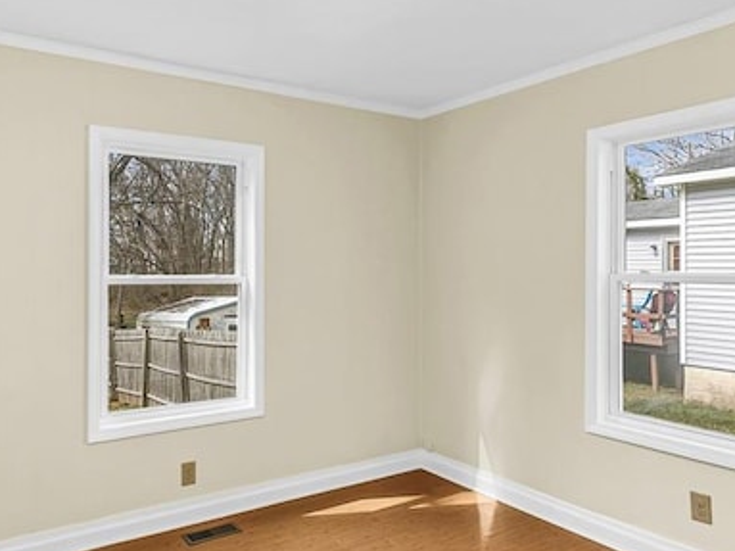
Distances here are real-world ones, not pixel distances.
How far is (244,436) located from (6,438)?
1.27 meters

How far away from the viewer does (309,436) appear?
3941 mm

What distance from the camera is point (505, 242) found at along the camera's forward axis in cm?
387

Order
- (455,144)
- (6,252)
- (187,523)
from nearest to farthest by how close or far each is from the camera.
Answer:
(6,252), (187,523), (455,144)

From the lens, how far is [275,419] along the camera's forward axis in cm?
379

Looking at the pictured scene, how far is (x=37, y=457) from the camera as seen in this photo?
2945 mm

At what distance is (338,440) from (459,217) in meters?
1.62

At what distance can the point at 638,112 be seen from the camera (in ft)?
10.5

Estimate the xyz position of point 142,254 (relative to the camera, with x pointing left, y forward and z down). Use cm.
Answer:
(122, 338, -11)

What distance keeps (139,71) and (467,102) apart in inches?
78.4

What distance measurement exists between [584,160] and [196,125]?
6.82 feet

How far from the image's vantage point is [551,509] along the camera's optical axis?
356cm

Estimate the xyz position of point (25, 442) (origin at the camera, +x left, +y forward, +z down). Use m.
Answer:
(1.62, 2.91, 0.79)

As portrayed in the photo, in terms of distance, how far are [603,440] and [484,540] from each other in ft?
2.58

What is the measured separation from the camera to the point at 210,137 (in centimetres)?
351

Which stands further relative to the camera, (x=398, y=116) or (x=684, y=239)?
(x=398, y=116)

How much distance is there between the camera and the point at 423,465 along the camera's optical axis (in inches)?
173

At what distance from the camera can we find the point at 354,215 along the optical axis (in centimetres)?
413

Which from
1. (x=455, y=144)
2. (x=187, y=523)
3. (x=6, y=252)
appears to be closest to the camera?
(x=6, y=252)

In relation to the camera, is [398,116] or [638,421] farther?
[398,116]

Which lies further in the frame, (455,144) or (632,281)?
(455,144)

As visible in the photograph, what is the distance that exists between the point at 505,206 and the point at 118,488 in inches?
105

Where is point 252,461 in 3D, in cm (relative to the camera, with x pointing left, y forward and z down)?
(68, 369, 108)
